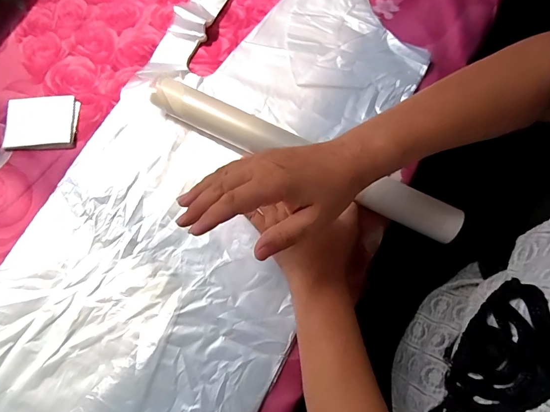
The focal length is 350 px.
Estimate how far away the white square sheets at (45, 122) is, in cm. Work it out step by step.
Edges: (5, 123), (77, 121)
Physical size ~ 8.7 cm
Size in pixels = sqrt((77 - 5)**2 + (123 - 121)**2) = 72 px
Depth = focal length * physical size / size in pixels = 350 * 8.7 / 72 = 42.3 cm
